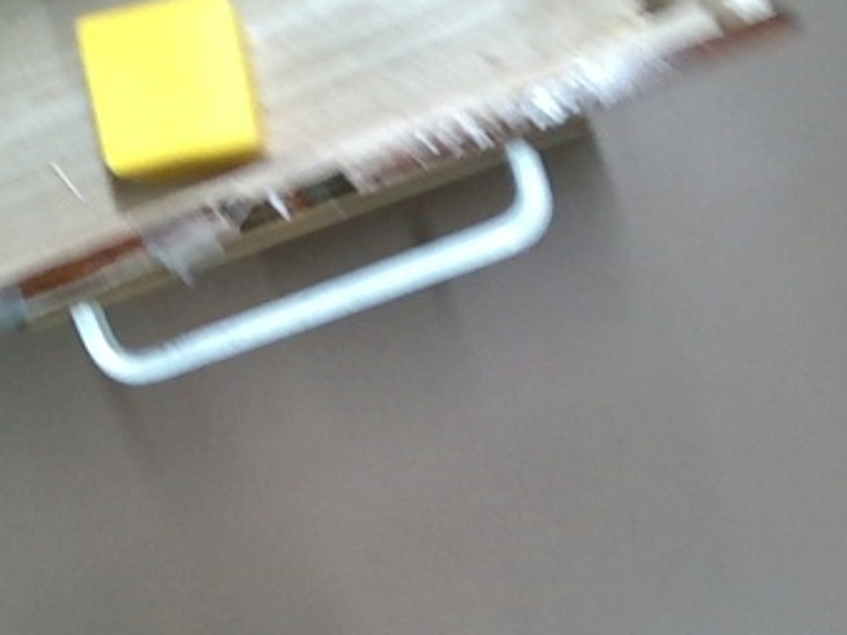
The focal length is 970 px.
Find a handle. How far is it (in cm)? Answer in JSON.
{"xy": [490, 241], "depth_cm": 34.0}
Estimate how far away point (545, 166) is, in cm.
47.3
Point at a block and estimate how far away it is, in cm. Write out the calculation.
Pixel: (168, 76)
Edge pixels: (153, 2), (190, 175)
Apparent size = √((190 − 153)² + (175 − 2)²) = 177 px
Real size ≈ 5.6 cm
Depth = focal length × real size / apparent size = 970 × 5.6 / 177 = 30.7 cm
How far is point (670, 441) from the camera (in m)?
0.477
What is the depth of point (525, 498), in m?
0.480
